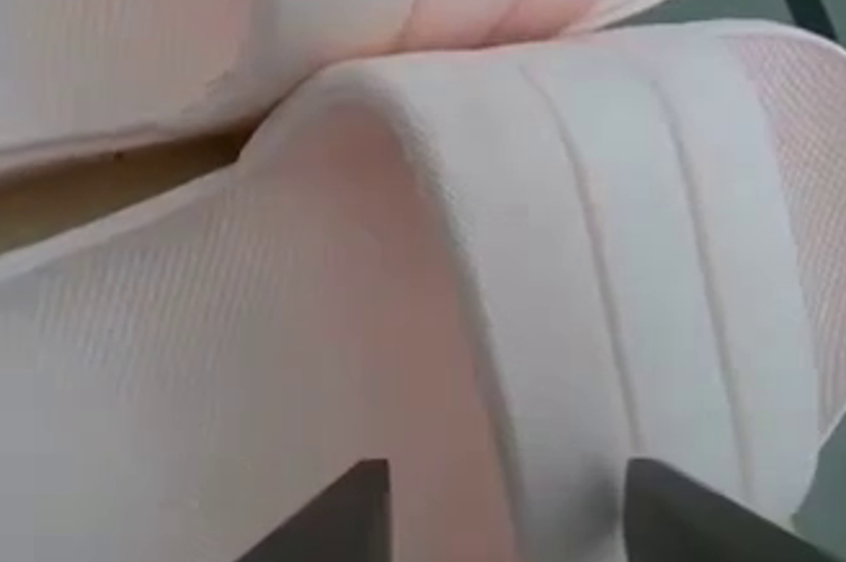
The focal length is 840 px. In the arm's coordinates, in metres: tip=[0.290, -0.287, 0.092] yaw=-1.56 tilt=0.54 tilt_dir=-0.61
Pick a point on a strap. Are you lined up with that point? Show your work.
Strap: pixel (589, 315)
Going straight down, the gripper lands at: (506, 483)
Gap right in the image ≈ 0.013 m
Gap up in the image ≈ 0.023 m
Image right, in the arm's axes = (cos(yaw), sin(yaw)) = (cos(-1.56), sin(-1.56)) = (0.011, -1.000)
Image up, in the arm's axes = (-sin(yaw), cos(yaw)) = (1.000, 0.011)
Move = gap right * image right + gap up * image up = 0.013 * (0.011, -1.000) + 0.023 * (1.000, 0.011) = (0.023, -0.013) m
New position = tip + move = (0.290, -0.287) + (0.023, -0.013) = (0.313, -0.300) m
Distance to move = sqrt(0.023^2 + (-0.013)^2) = 0.026 m
Lined up (within 0.02 m)? 0.026 >= 0.02, so no
